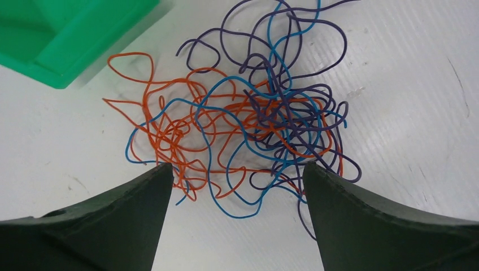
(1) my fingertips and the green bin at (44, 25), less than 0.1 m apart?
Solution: nope
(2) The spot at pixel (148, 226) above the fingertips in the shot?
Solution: nope
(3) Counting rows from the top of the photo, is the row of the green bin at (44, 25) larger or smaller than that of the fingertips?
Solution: smaller
